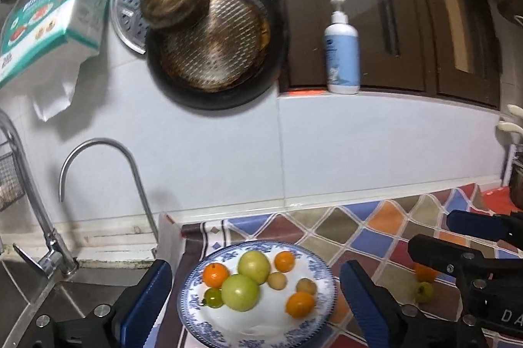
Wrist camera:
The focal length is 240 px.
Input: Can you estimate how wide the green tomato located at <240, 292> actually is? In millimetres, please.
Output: 49
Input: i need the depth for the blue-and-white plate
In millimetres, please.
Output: 255
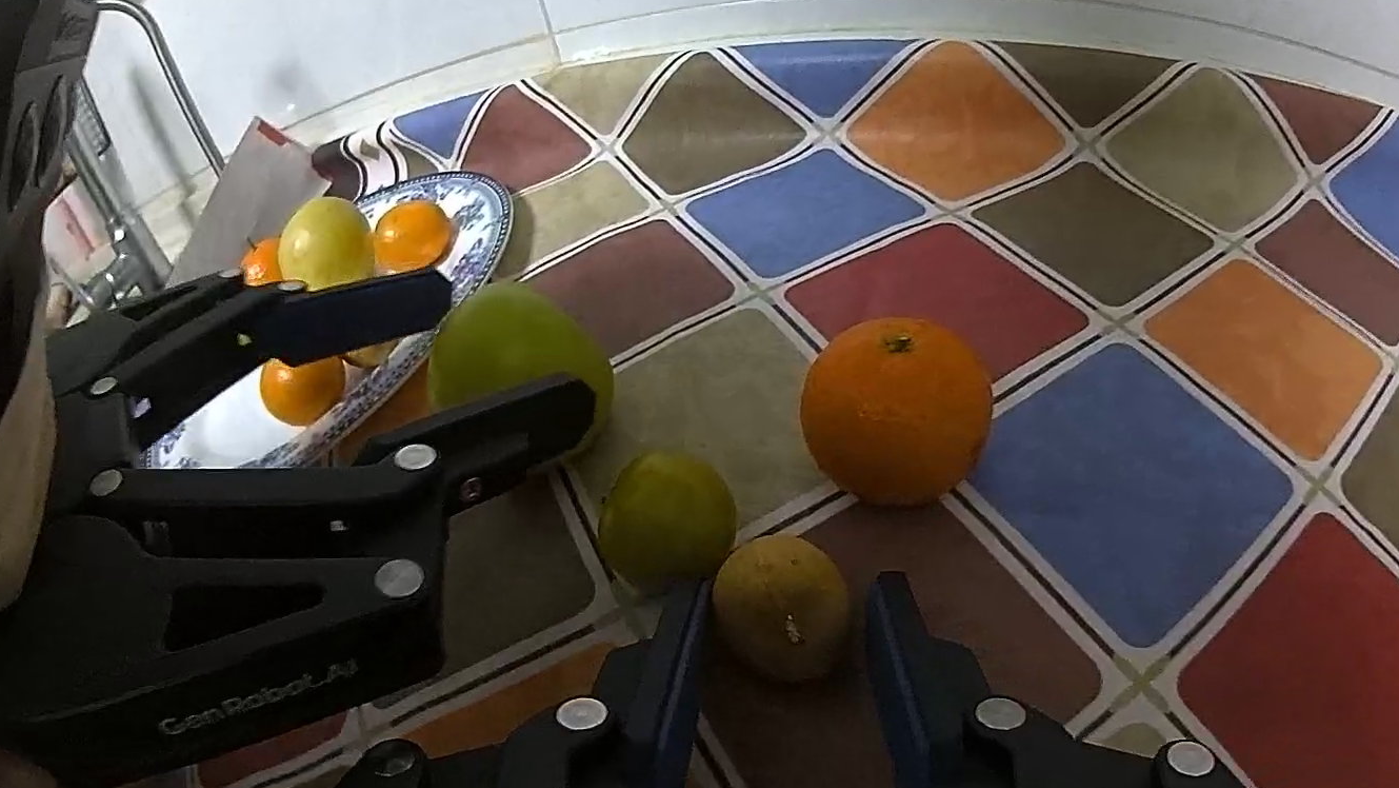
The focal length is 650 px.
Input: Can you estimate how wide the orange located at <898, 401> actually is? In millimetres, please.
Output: 41
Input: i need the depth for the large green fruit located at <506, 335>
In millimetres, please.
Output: 140
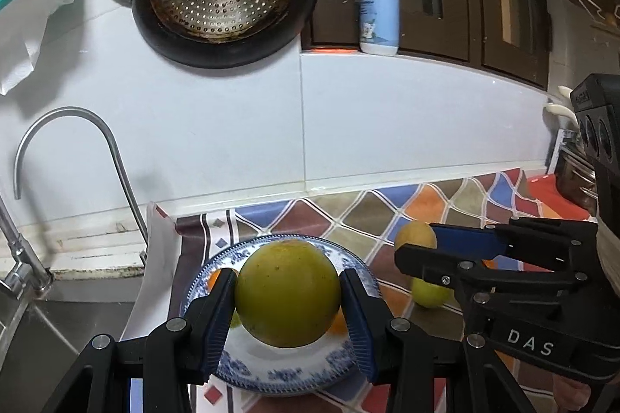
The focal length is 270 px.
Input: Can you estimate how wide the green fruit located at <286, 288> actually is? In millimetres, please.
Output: 44
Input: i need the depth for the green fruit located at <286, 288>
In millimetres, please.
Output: 96
